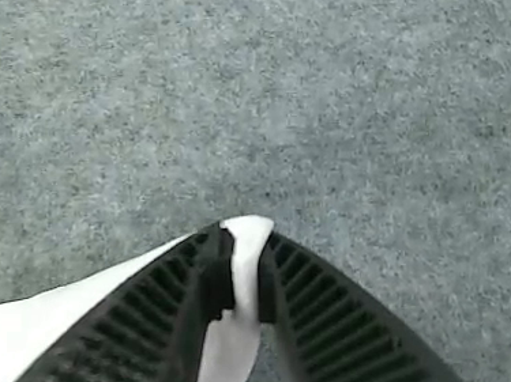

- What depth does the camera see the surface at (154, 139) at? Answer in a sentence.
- Its depth is about 9.3 inches.
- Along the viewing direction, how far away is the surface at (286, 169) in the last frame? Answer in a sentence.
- I'd say 9.3 inches.
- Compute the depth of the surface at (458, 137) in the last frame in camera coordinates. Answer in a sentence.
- The surface at (458, 137) in the last frame sits about 9.4 inches away.
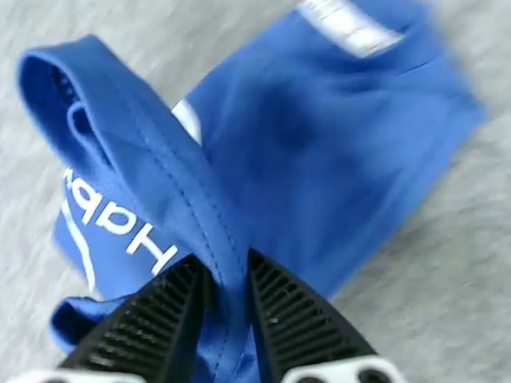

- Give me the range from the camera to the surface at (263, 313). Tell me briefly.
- Close to 3.8 inches.
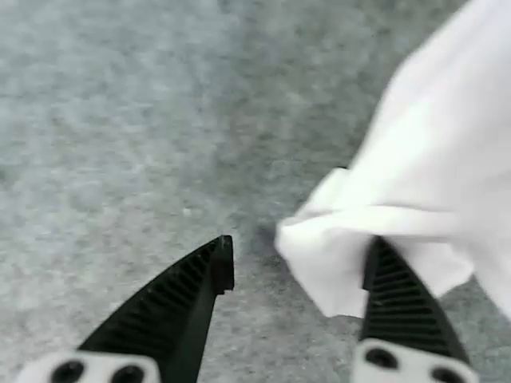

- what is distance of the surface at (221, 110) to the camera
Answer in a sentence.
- Its depth is about 4.7 inches.
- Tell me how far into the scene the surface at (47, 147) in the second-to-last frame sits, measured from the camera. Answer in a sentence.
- It's about 8.8 inches away.
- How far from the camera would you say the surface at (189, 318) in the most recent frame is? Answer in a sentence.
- It's 3.6 inches away.
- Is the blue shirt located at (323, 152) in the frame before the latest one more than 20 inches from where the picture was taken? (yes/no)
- no
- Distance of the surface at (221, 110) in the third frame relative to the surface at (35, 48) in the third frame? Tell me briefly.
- ~2.3 inches
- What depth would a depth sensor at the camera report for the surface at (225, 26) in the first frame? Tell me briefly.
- About 9.8 inches from the camera.
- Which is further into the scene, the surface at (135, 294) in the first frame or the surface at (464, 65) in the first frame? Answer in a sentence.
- The surface at (464, 65) in the first frame is the more distant one.
